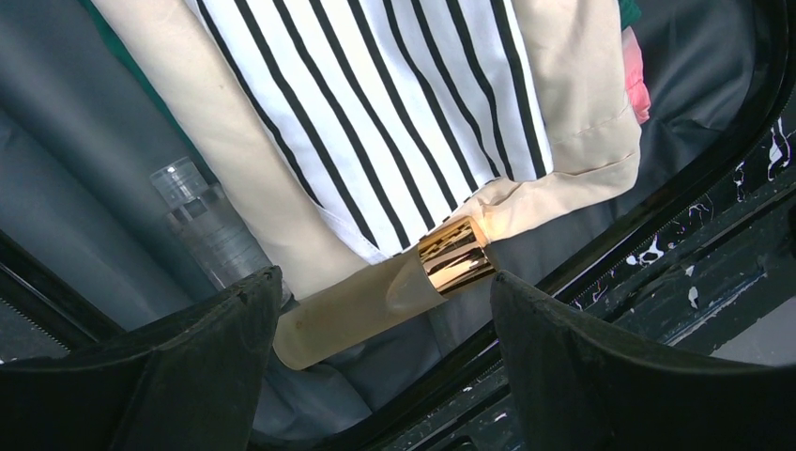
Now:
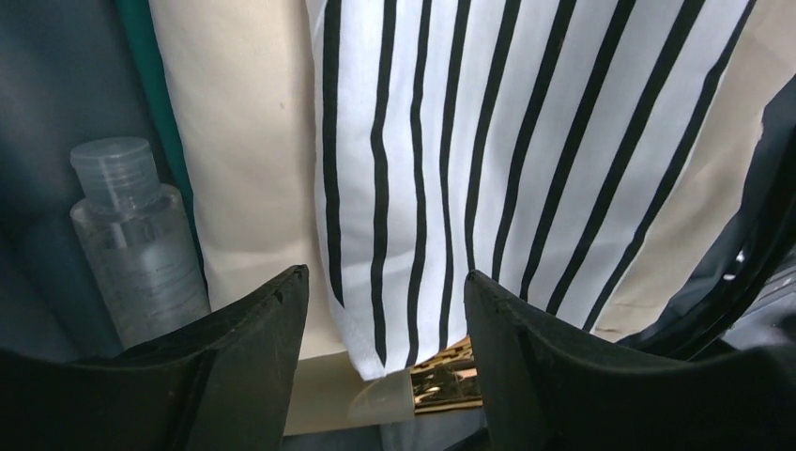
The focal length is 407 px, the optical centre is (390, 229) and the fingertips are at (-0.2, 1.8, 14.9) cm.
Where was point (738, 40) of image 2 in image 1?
out of view
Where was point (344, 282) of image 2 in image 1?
[314, 188]
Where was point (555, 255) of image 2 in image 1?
[477, 106]
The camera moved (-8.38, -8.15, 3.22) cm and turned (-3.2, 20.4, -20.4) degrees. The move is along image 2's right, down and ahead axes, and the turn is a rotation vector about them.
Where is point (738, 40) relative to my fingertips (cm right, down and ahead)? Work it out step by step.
Same point in image 1: out of view, so can't triangulate
Depth ≈ 13.8 cm
Right of the camera ≈ 12.0 cm
Down from the camera ≈ -6.5 cm
Offset = (right, down, depth) - fingertips = (12.0, -6.5, 13.8) - (-0.2, 1.8, 14.9) = (12.2, -8.3, -1.1) cm
Is that point where the fingertips would close? no
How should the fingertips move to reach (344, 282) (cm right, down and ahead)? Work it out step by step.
Same point in image 1: (314, 188)
Lens distortion: small
With the camera's turn undone = (314, 188) rotated by (3.2, -20.4, 20.4) degrees = (175, 102)
Shift in y = 102 - 282 = -180 px
Pixels from centre = 102 - 229 = -127 px
Depth = (focal length × move down - pixels from centre × move ahead) / shift = (407 × (-8.15) - (-127) × 3.22) / (-180) = (-3317.05 - (-408.94)) / (-180) = -2908.11 / (-180) = 16.2 cm
Right of the camera = (x - centre x) × depth / focal length = (344 - 390) × 16.2 / 407 = -1.8 cm
Down from the camera = (y - centre y) × depth / focal length = (282 - 229) × 16.2 / 407 = 2.1 cm
Offset = (right, down, depth) - fingertips = (-1.8, 2.1, 16.2) - (-0.2, 1.8, 14.9) = (-1.6, 0.3, 1.3) cm
Is that point where the fingertips would close? maybe
